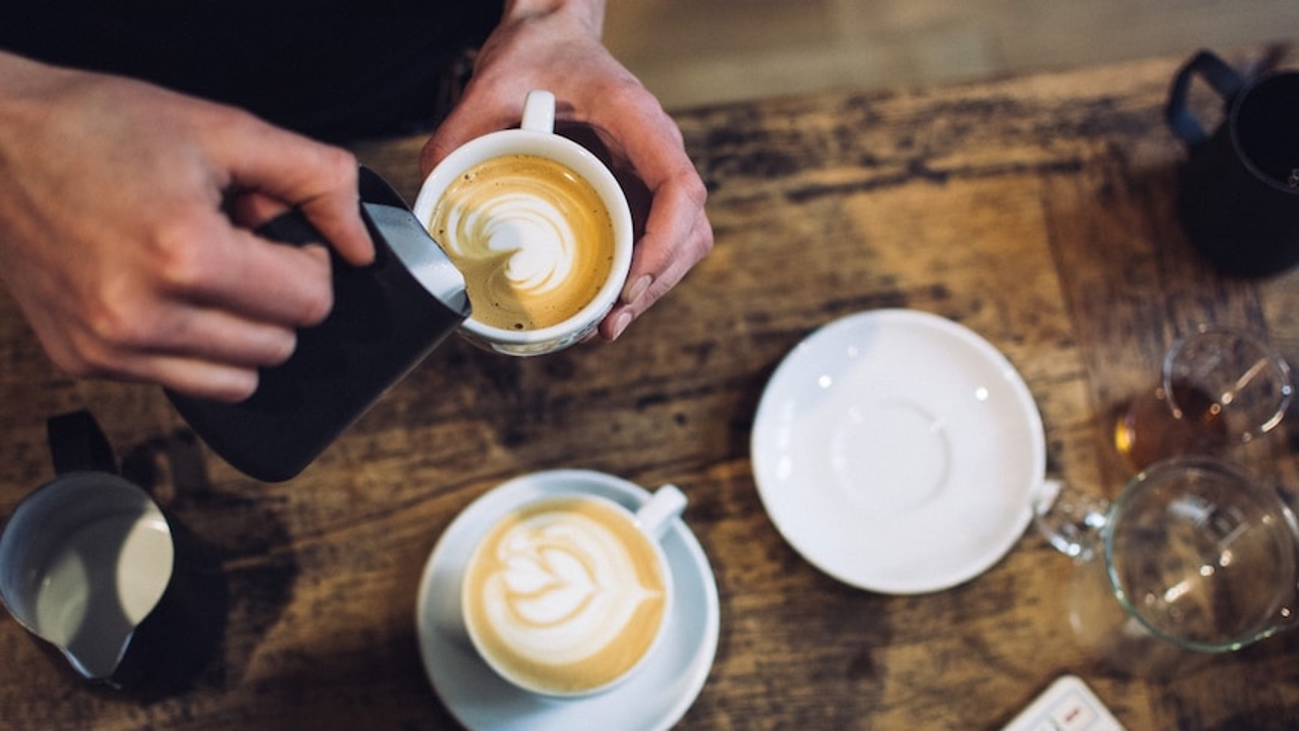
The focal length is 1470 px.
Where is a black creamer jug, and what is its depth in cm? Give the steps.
Pixel: (342, 342)
Edges: (237, 466), (430, 237)
Span in pixels = √((430 − 237)² + (466 − 237)²) = 299 px
Actual span ≈ 10.8 cm
Distance from the camera = focal length × actual span / span in pixels = 1470 × 10.8 / 299 = 53.1 cm
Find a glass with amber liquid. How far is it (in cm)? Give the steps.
Pixel: (1206, 398)
Edges: (1115, 446), (1281, 357)
Span in pixels = √((1281 − 1115)² + (446 − 357)²) = 188 px
Actual span ≈ 9.7 cm
Distance from the camera = focal length × actual span / span in pixels = 1470 × 9.7 / 188 = 75.8 cm
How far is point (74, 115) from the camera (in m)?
0.503
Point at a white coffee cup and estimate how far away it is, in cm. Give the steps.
Pixel: (528, 235)
Edges: (504, 130), (558, 350)
Span in pixels = √((558 − 504)² + (350 − 130)²) = 227 px
Actual span ≈ 9.5 cm
Distance from the camera = focal length × actual span / span in pixels = 1470 × 9.5 / 227 = 61.5 cm
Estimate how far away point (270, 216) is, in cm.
51.5
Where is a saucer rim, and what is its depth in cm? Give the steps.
Pixel: (951, 335)
Edges: (788, 353), (1011, 546)
Span in pixels = √((1011 − 788)² + (546 − 353)²) = 295 px
Actual span ≈ 14.7 cm
Distance from the camera = focal length × actual span / span in pixels = 1470 × 14.7 / 295 = 73.3 cm
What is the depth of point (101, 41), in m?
0.689
